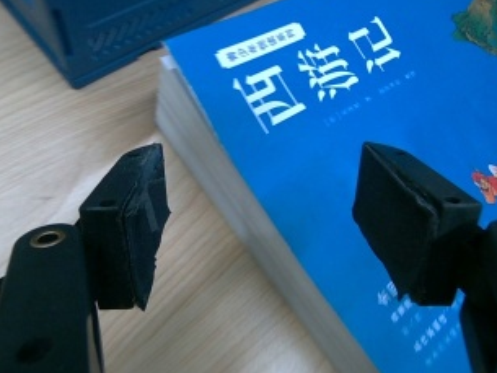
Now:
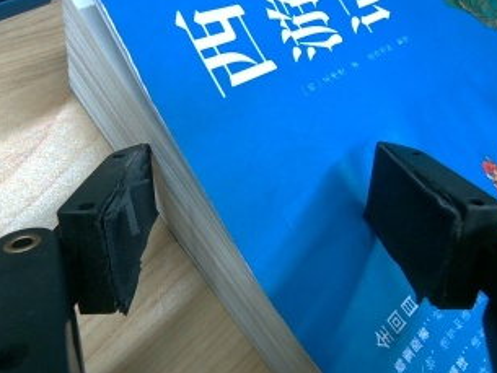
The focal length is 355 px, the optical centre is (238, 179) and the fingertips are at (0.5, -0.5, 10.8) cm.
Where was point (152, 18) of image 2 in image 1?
[218, 86]
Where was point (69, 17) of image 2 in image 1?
[164, 79]
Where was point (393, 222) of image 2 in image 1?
[377, 220]
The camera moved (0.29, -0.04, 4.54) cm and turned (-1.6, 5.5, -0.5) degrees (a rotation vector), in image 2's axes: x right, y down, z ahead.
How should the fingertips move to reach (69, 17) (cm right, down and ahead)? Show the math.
In image 1: (164, 79)
Lens distortion: small
With the camera's turn undone = (164, 79) rotated by (1.6, -5.5, 0.5) degrees = (128, 65)
Disparity in x = 128 − 69 = 59 px
Pixels from centre = 128 − 238 = -110 px
Depth = (focal length × move right − pixels from centre × move ahead) / disparity = (355 × 0.29 − (-110) × 4.54) / 59 = (102.95 − (-499.4)) / 59 = 602.35 / 59 = 10.2 cm
Right of the camera = (x − centre x) × depth / focal length = (69 − 238) × 10.2 / 355 = -4.9 cm
Down from the camera = (y − centre y) × depth / focal length = (17 − 179) × 10.2 / 355 = -4.7 cm
Offset = (right, down, depth) − fingertips = (-4.9, -4.7, 10.2) − (0.5, -0.5, 10.8) = (-5.4, -4.2, -0.6) cm
Would the fingertips close on that exact spot? no
